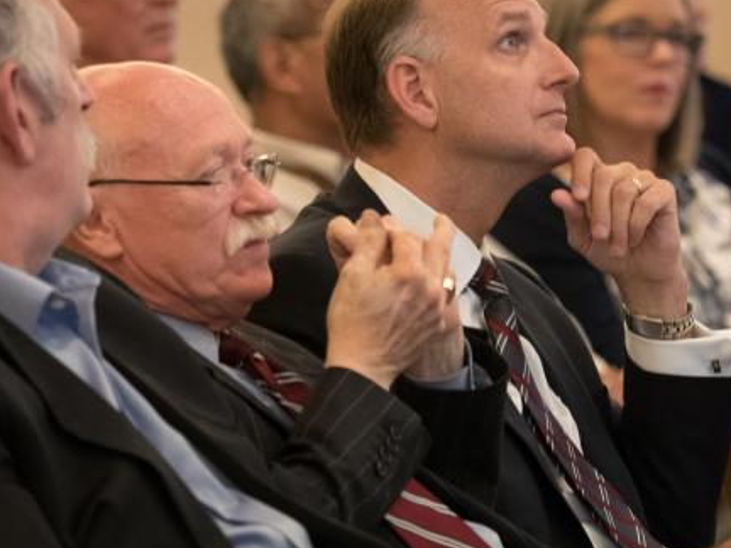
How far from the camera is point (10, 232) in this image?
3906mm

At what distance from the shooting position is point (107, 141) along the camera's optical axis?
4.85m

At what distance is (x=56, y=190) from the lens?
400 centimetres

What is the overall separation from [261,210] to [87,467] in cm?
119

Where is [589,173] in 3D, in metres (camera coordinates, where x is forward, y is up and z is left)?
(5.65, 0.14, -0.32)

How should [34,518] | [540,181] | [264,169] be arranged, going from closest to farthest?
[34,518] → [264,169] → [540,181]

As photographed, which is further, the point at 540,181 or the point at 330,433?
the point at 540,181

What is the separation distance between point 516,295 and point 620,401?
71 cm

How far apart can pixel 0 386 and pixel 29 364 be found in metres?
0.17

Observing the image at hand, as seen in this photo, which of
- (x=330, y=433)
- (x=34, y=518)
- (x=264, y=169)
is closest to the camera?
(x=34, y=518)

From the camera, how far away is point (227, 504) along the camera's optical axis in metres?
4.11

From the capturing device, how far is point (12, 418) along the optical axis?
3.63 m

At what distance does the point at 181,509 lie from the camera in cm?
381

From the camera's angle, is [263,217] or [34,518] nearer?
[34,518]

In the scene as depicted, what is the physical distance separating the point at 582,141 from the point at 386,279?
4476 millimetres

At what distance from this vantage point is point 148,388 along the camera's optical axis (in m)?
4.22

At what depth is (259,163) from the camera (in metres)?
5.23

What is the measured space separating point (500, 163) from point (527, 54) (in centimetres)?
17

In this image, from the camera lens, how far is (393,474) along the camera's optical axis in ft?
14.4

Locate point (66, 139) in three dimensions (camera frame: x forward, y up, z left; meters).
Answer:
(4.05, 0.14, 0.30)

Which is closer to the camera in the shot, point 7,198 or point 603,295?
point 7,198

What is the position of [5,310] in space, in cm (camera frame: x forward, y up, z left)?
(390, -4, 35)

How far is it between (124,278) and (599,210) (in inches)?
38.4
